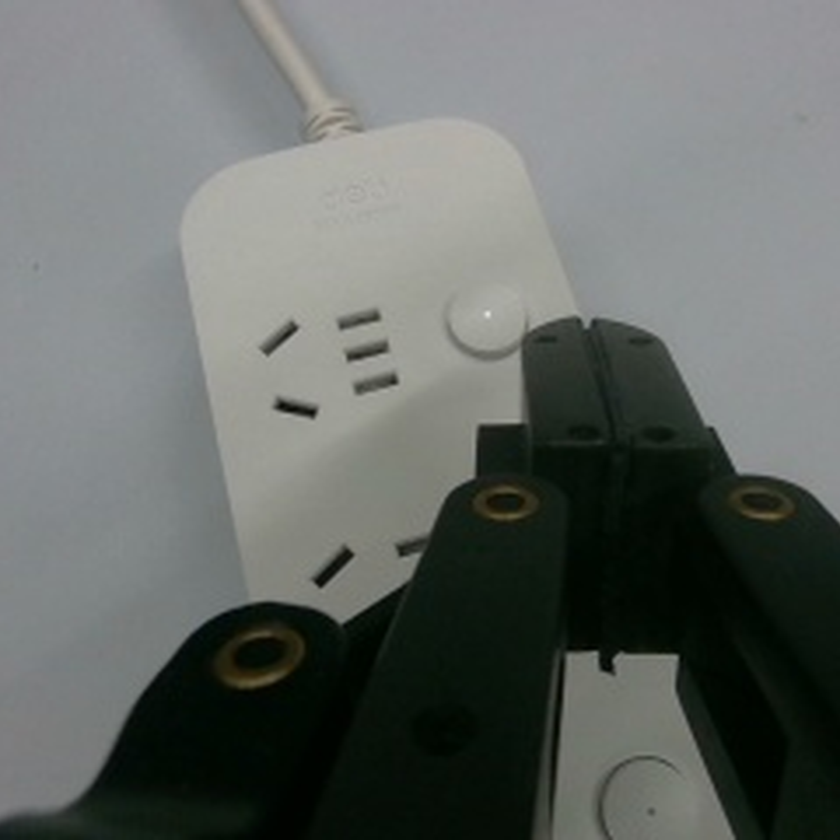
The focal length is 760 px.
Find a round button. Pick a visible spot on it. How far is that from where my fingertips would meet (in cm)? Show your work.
Where the fingertips would meet: pixel (600, 433), depth ≈ 11.2 cm
Round button: pixel (488, 306), depth ≈ 13.7 cm
Ahead = object depth − fingertip depth = 13.7 − 11.2 = 2.5 cm
Right of the fingertips ≈ -1.8 cm
Down from the fingertips ≈ -2.2 cm
Straight-line distance = √(ahead² + right² + down²) = √(2.5² + (-1.8)² + (-2.2)²) = 3.8 cm
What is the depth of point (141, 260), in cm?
17.1
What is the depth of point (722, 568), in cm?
7.1
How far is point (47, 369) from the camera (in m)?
0.16
